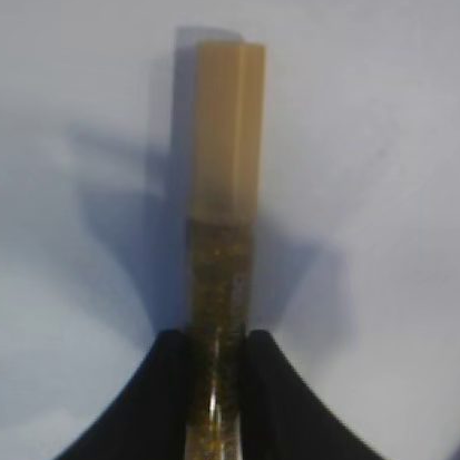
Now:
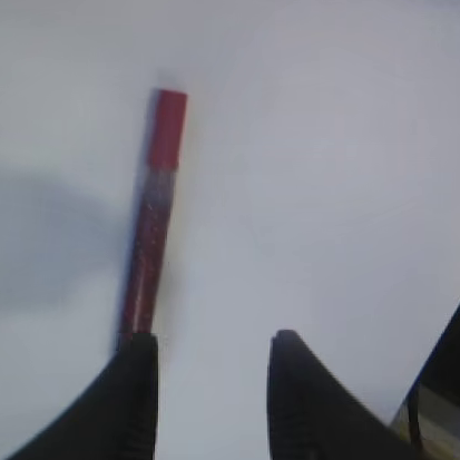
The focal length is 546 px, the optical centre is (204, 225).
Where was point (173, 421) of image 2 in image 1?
out of view
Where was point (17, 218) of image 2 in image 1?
[354, 348]
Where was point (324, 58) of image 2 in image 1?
out of view
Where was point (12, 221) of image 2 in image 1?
[345, 349]
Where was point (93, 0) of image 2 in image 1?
out of view
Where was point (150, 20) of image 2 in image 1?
out of view
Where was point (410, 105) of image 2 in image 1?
out of view
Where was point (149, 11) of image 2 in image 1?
out of view
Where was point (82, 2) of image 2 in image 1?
out of view
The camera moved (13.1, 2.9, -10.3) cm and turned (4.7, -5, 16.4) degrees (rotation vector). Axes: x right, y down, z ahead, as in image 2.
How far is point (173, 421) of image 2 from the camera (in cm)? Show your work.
In image 1: out of view, so can't triangulate
Depth by eye ≈ 25.8 cm
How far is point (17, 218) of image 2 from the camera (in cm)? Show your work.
In image 1: (354, 348)
Lens distortion: small
Without the rotation = (354, 348) rotated by (-4.7, 5, -16.4) degrees = (447, 343)
Shift in x = 447 − 17 = 430 px
Pixels from centre = 447 − 204 = 243 px
Depth = (focal length × move right − pixels from centre × move ahead) ÷ shift = (546 × 13.1 − 243 × (-10.3)) ÷ 430 = (7152.6 − (-2502.9)) ÷ 430 = 9655.5 ÷ 430 = 22.5 cm
